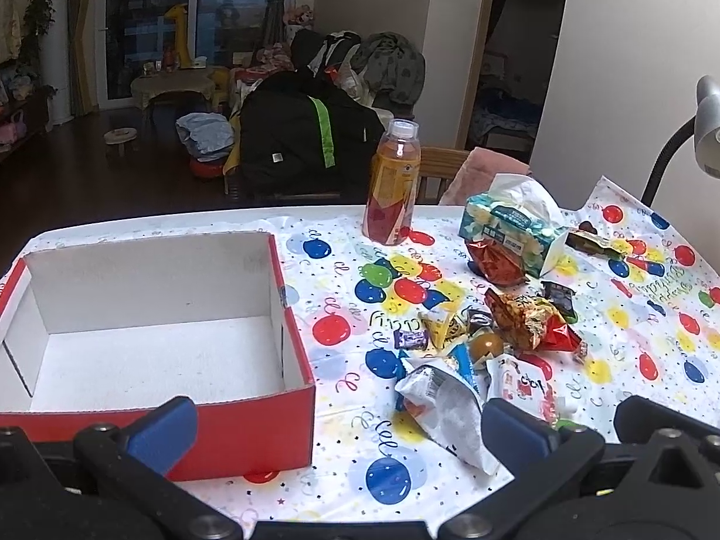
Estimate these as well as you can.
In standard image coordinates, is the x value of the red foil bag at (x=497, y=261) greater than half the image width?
yes
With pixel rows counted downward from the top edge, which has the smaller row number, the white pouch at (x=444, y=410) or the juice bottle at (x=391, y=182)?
the juice bottle
